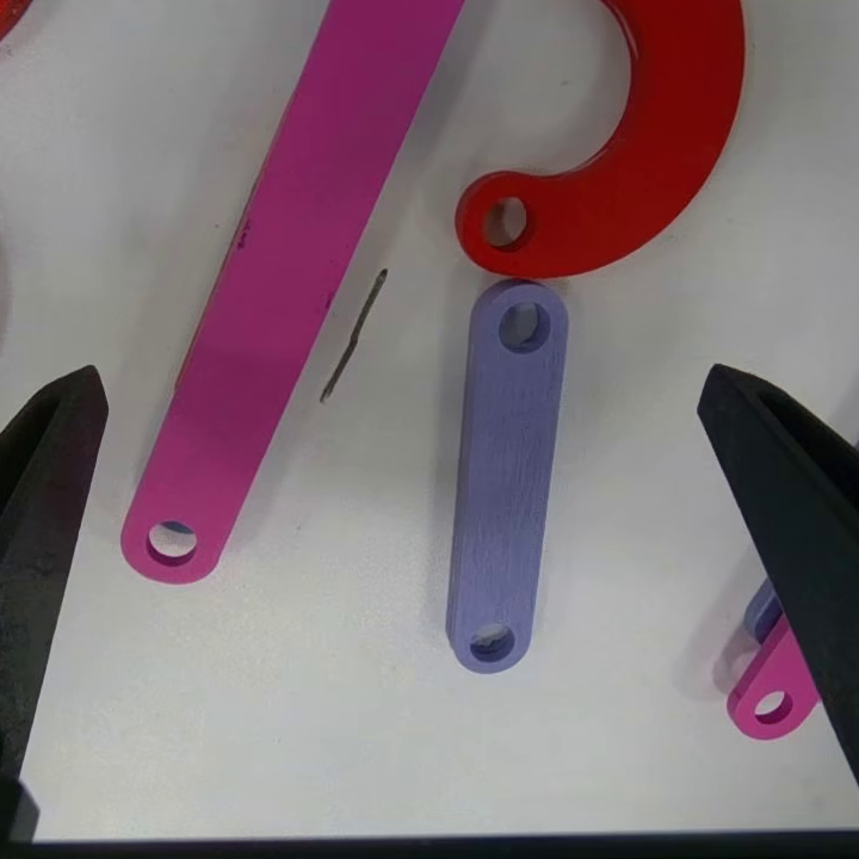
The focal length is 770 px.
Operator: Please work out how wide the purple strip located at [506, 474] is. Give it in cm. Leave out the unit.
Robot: 1.9
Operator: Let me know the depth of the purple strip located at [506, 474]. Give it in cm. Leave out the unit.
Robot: 15.8
